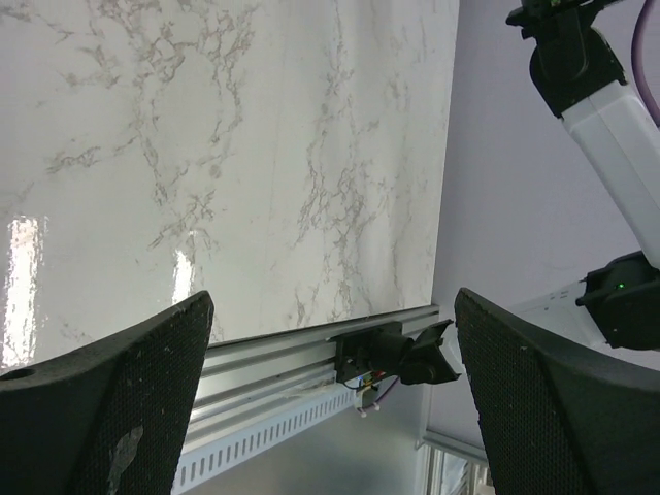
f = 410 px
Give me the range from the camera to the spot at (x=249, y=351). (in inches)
About 17.3 inches.
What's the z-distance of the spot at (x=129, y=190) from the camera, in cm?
About 31.8 centimeters.
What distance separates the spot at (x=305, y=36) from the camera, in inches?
About 18.5 inches.
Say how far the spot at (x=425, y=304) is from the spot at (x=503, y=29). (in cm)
About 60.6 centimeters.
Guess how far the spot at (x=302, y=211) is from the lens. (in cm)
About 49.5 centimeters.
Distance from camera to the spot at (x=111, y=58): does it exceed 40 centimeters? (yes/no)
No.
